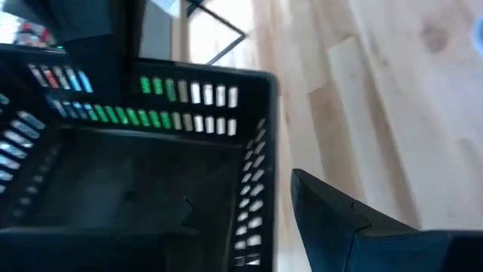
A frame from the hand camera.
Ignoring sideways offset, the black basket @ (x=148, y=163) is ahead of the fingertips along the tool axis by 6.8 centimetres.
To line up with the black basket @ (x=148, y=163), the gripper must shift left.
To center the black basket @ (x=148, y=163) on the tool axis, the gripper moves 8.1 centimetres to the left and 2.5 centimetres down.
